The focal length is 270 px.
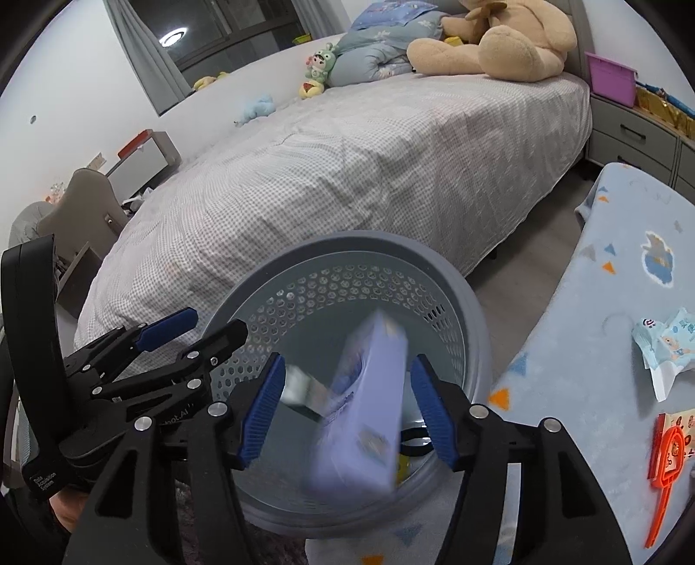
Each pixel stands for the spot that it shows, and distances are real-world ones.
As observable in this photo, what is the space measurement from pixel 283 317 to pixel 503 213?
0.57 m

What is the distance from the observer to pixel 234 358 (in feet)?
0.90

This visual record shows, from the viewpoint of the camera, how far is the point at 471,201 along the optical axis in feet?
1.57

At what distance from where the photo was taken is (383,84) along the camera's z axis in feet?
2.51

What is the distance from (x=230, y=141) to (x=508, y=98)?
3.350ft

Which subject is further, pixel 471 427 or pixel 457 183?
pixel 457 183

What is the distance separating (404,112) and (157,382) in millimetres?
497

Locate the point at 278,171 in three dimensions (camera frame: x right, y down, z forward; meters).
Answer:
(-0.104, -0.178, 0.361)

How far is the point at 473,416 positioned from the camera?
2.81 inches

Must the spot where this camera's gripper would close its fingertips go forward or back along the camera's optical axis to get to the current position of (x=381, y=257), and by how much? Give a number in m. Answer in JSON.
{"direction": "forward", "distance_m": 0.122}

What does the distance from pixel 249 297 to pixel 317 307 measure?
86mm

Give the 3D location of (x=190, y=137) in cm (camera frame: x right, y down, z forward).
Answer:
(-97.3, -94.7, 123.6)

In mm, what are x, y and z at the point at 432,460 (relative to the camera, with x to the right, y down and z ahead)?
(44, 87, 113)

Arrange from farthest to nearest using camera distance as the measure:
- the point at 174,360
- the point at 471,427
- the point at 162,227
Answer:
the point at 162,227
the point at 174,360
the point at 471,427

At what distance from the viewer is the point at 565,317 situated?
15.6 centimetres

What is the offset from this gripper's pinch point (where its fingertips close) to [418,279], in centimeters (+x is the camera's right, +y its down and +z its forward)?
(6.1, -4.7, 10.0)

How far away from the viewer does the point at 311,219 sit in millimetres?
353

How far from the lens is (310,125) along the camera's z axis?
49.0 centimetres

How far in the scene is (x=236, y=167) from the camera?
1.593 ft

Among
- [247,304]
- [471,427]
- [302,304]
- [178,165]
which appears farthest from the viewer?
[178,165]

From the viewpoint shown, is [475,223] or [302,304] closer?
[302,304]

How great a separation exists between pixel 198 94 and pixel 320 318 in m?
1.73

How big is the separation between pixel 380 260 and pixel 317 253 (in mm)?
68

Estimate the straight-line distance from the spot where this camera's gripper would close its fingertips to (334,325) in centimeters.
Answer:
21.5

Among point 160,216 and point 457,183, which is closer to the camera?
point 457,183

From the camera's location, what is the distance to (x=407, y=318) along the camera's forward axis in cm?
29.2

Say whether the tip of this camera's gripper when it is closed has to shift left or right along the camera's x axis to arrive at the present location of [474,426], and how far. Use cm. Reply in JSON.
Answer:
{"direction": "right", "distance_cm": 3.8}
